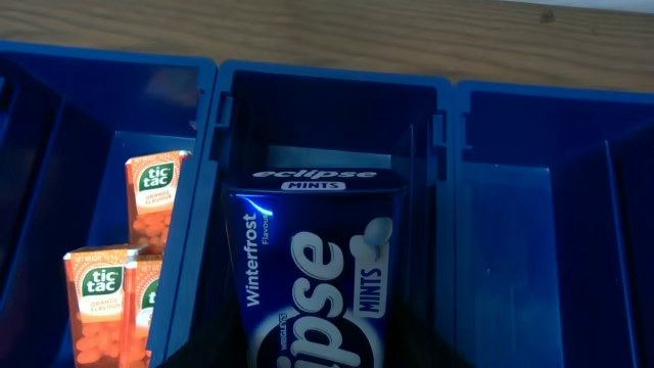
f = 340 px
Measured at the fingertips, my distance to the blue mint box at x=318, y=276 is 1.5in.
